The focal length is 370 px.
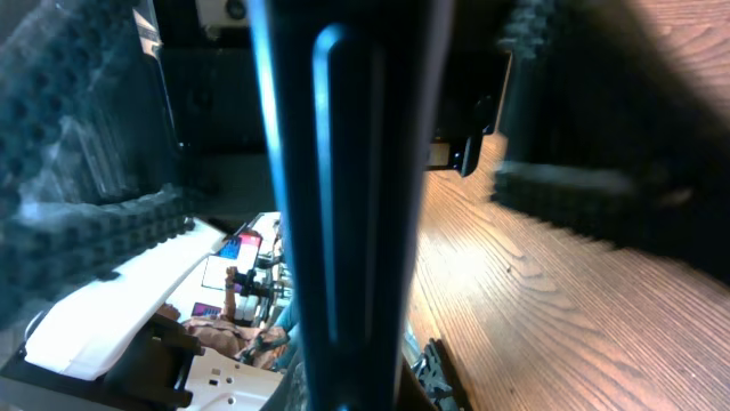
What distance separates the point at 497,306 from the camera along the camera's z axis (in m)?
0.490

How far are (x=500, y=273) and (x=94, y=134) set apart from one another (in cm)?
50.7

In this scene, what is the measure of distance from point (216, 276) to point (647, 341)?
281.1 centimetres

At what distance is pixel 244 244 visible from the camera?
9.060 ft

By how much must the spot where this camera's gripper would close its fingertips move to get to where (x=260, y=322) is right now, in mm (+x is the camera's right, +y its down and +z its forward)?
(-621, 695, 2174)

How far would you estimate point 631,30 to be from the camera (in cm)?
7.2

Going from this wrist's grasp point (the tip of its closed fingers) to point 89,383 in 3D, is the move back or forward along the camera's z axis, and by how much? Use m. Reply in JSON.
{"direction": "forward", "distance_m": 0.169}

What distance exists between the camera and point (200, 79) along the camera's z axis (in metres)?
0.096

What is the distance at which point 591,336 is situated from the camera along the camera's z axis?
35.8 cm

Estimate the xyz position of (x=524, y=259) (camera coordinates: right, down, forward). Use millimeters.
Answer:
(206, 71, 468)

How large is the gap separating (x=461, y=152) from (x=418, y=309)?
59.9cm

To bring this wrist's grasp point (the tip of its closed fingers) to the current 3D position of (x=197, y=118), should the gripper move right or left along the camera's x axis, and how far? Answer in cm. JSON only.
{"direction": "left", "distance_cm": 4.4}

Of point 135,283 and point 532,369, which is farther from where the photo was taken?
point 532,369

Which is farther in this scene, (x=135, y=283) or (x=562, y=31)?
(x=135, y=283)

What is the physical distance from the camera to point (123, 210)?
0.074 metres

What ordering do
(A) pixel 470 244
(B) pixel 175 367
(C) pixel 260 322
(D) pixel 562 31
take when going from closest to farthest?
(D) pixel 562 31 < (B) pixel 175 367 < (A) pixel 470 244 < (C) pixel 260 322

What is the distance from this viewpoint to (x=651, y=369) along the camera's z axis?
11.91 inches

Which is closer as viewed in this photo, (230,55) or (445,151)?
(230,55)

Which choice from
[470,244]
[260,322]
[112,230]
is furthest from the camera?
[260,322]

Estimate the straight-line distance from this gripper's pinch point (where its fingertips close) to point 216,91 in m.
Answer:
0.075

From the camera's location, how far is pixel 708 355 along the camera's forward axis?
0.890ft

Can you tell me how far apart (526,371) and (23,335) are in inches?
18.13

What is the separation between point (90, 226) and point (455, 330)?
565 mm

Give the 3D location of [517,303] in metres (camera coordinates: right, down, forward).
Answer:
(0.194, 0.124, 0.459)

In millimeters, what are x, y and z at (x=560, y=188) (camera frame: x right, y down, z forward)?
(48, -4, 88)

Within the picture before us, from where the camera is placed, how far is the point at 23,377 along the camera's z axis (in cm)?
24.3

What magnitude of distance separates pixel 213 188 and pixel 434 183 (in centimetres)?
68.3
